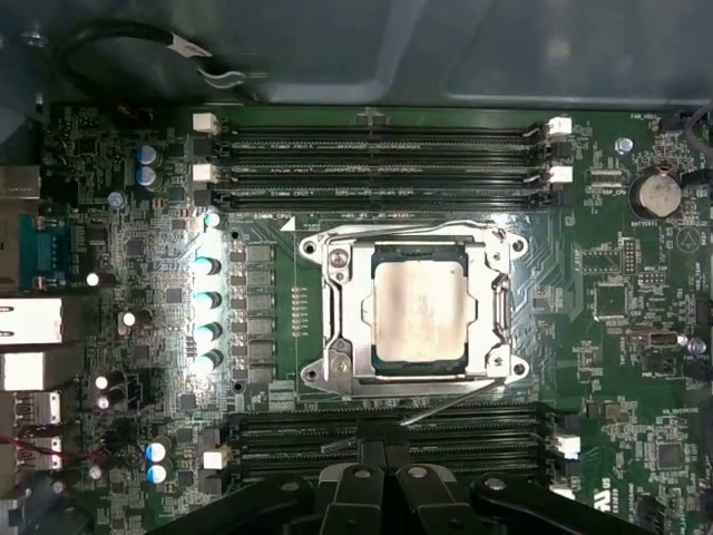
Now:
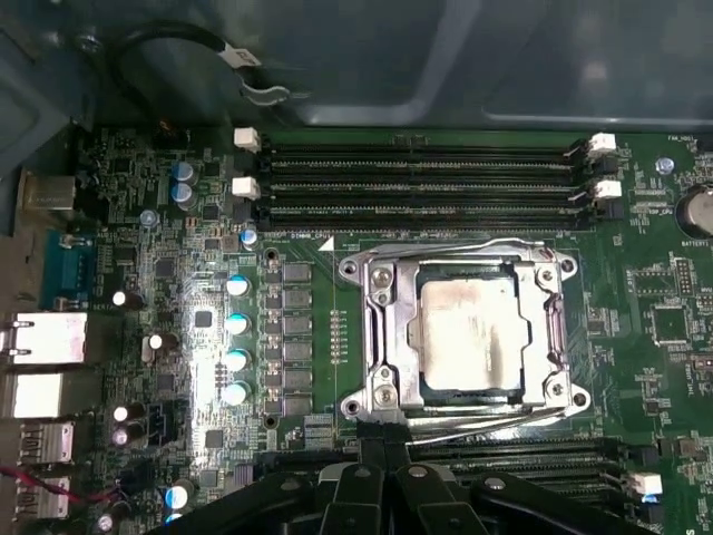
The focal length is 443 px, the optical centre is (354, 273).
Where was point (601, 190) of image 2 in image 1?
[553, 175]
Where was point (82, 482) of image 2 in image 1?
[74, 437]
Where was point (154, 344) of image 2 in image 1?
[127, 322]
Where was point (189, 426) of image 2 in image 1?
[165, 390]
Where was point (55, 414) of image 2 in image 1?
[41, 387]
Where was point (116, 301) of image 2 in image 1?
[90, 282]
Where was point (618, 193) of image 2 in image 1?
[569, 178]
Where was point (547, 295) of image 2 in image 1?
[495, 275]
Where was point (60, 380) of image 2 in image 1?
[43, 358]
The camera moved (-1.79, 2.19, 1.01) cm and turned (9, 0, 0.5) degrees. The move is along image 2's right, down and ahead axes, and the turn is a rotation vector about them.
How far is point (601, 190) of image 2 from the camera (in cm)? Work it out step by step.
Match in image 1: (553, 175)
Lens distortion: small
Corrected for the turn = (553, 175) rotated by (-9, 0, -0.5) degrees = (548, 244)
Parallax in y = 244 - 190 = 54 px
Pixels from centre = 244 - 273 = -29 px
Depth = (focal length * move down - pixels from centre * move ahead) / parallax = (443 * 2.19 - (-29) * 1.01) / 54 = (970.17 - (-29.29)) / 54 = 999.46 / 54 = 18.5 cm
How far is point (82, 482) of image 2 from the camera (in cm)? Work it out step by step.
Match in image 1: (74, 437)
Lens distortion: small
Corrected for the turn = (74, 437) rotated by (-9, 0, -0.5) degrees = (55, 524)
Parallax in y = 524 - 482 = 42 px
Pixels from centre = 524 - 273 = 251 px
Depth = (focal length * move down - pixels from centre * move ahead) / parallax = (443 * 2.19 - 251 * 1.01) / 42 = (970.17 - 253.51) / 42 = 716.66 / 42 = 17.1 cm
